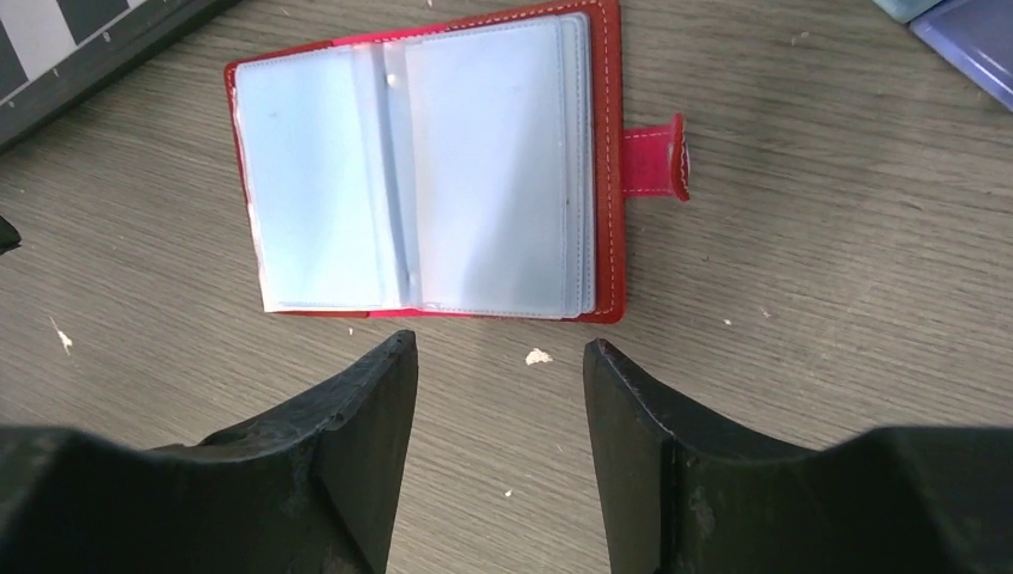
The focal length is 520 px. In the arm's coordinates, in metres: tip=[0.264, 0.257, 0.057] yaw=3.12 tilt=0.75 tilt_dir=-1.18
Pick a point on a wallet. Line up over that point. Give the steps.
Wallet: at (444, 166)
Where the gripper would land: (532, 320)
Error right in the image ≈ -0.032 m
Error up in the image ≈ 0.051 m
Image right, in the arm's axes = (cos(yaw), sin(yaw)) = (cos(3.12), sin(3.12)) = (-1.000, 0.022)
Image up, in the arm's axes = (-sin(yaw), cos(yaw)) = (-0.022, -1.000)
Move = error right × image right + error up × image up = -0.032 × (-1.000, 0.022) + 0.051 × (-0.022, -1.000) = (0.031, -0.052) m
Goal = tip + move = (0.264, 0.257) + (0.031, -0.052) = (0.295, 0.205) m
Distance to move = √(0.031² + (-0.052)²) = 0.061 m
Already lined up (within 0.02 m)? 0.061 ≥ 0.02, so no
